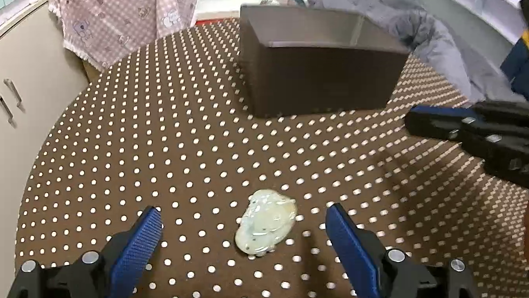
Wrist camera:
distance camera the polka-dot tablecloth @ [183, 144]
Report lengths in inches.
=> about 6.9 inches
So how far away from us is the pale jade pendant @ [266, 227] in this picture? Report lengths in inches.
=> about 5.0 inches
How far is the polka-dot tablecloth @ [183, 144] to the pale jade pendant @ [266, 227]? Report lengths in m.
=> about 0.088 metres
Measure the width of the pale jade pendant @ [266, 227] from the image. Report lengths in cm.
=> about 2.8 centimetres
